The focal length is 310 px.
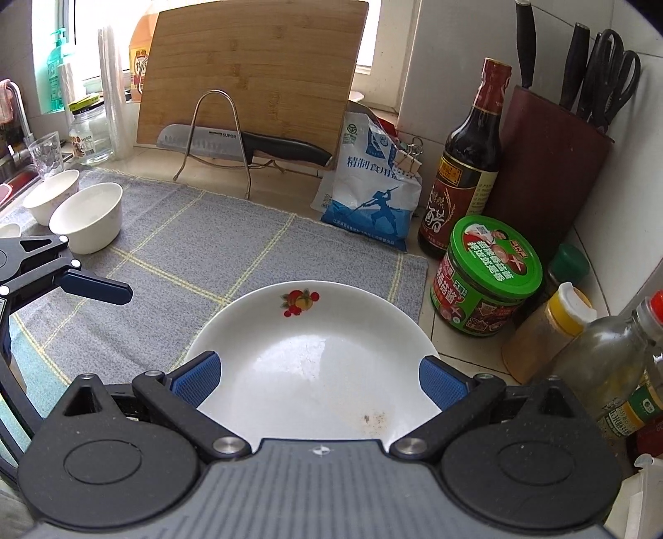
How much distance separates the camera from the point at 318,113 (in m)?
0.35

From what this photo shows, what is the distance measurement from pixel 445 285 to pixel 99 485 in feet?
0.97

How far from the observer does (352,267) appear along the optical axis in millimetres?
333

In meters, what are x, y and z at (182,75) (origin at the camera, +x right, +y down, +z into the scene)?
(-0.214, -0.324, 0.360)

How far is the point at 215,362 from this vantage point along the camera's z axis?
0.399 ft

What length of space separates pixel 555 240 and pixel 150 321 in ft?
1.47

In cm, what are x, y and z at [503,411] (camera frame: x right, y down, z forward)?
(5.5, 3.8, 7.6)

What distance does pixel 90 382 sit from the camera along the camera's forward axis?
0.07 meters

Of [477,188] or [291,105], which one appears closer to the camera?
[477,188]

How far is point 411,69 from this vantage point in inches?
12.43

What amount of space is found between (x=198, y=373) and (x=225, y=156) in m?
0.38

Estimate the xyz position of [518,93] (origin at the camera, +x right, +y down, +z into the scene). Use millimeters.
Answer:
(203, -198, 224)

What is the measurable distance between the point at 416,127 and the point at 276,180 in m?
0.22

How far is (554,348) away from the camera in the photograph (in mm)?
209

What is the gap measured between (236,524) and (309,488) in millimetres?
14

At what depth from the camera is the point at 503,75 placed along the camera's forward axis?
205 mm

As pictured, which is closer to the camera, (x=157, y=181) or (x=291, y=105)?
(x=291, y=105)

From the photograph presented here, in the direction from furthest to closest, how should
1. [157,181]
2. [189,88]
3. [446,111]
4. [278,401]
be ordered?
[157,181] → [189,88] → [446,111] → [278,401]

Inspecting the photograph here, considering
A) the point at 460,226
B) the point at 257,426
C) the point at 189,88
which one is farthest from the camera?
the point at 189,88

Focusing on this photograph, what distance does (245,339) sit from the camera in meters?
0.23

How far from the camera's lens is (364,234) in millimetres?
365

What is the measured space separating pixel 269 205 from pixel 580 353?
0.39 m

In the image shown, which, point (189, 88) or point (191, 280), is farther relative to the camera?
point (189, 88)
